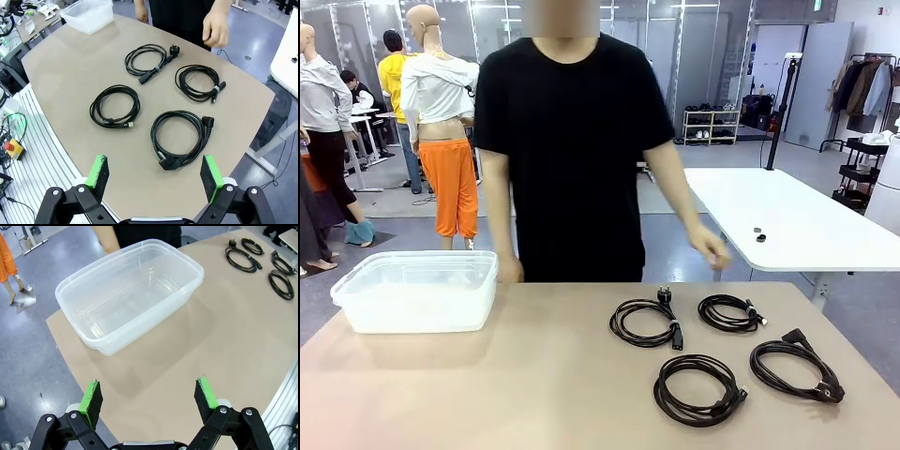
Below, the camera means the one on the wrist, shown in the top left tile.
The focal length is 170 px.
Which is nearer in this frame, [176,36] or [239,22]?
[176,36]

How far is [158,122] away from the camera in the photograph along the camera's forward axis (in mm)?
456

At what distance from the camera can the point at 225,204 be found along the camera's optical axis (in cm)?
7.5

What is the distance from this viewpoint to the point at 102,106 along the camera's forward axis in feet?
1.71

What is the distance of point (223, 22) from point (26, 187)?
1.00 metres

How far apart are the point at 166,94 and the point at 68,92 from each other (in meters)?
0.36

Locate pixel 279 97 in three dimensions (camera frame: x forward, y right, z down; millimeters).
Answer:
(945, 936, -135)

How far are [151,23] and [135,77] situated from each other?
83.50 inches

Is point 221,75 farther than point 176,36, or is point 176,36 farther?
point 176,36

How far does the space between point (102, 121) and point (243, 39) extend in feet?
7.29

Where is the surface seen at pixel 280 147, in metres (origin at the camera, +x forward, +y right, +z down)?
(1.164, 1.179, 0.286)

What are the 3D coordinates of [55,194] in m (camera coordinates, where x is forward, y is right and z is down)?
(0.082, -0.056, 0.047)

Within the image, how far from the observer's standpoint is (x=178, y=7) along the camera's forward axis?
0.62m

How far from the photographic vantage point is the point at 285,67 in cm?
52.0

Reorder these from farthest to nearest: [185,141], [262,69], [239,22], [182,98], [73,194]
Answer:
[239,22] → [262,69] → [182,98] → [185,141] → [73,194]

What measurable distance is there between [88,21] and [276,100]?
4.128ft

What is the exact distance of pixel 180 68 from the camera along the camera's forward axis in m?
0.54

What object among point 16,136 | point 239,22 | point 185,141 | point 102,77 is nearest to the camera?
point 185,141

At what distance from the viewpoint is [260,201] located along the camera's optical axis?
0.07 metres

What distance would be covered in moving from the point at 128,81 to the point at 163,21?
16.66 inches

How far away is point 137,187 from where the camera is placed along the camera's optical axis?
39.1cm

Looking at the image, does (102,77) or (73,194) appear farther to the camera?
(102,77)

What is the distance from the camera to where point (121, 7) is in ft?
9.03
